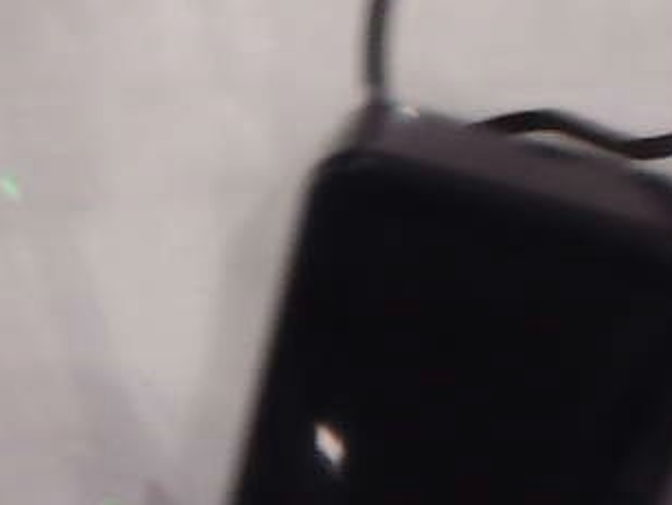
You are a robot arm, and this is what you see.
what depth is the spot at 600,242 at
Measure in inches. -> The camera is 4.3 inches from the spot at 600,242.
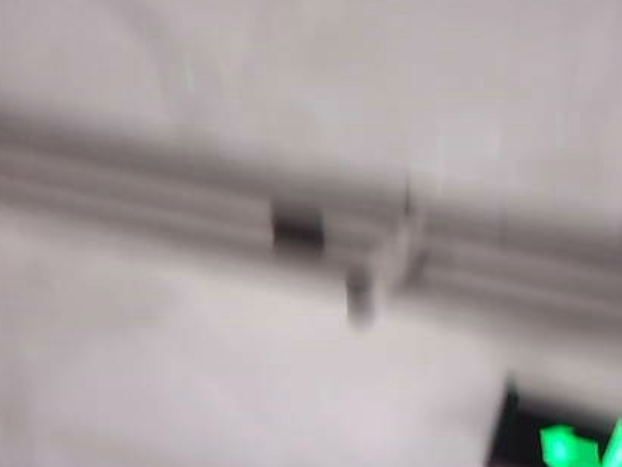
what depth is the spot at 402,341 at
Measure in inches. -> The camera is 33.4 inches from the spot at 402,341.
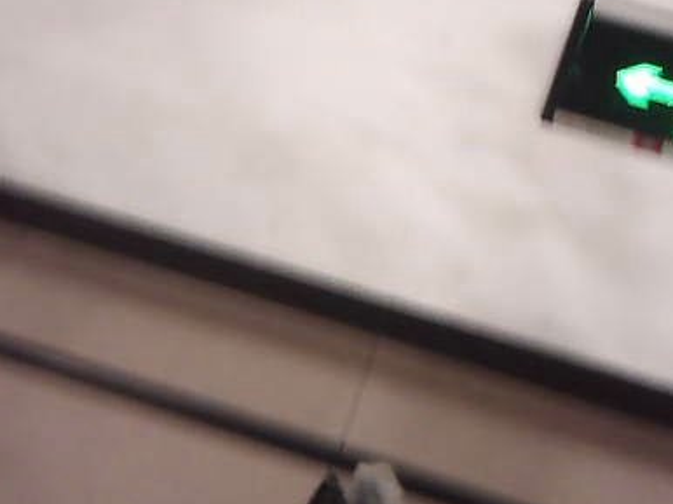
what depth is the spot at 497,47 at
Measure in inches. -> The camera is 31.5 inches from the spot at 497,47.
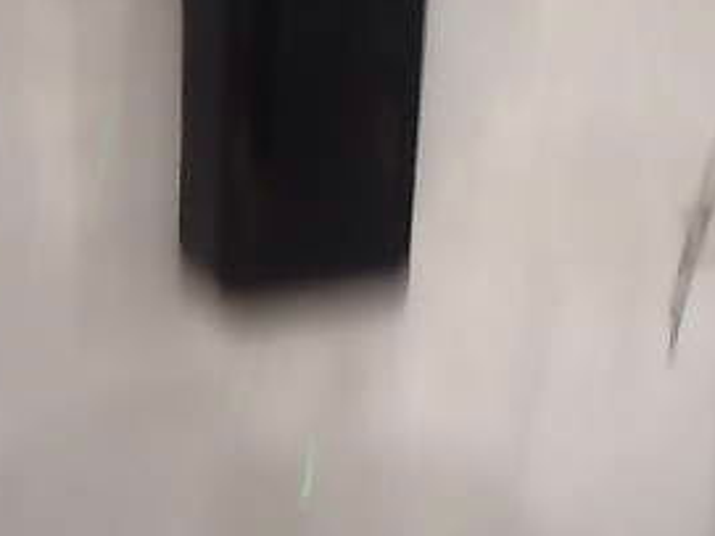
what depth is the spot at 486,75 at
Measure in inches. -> The camera is 11.9 inches from the spot at 486,75.
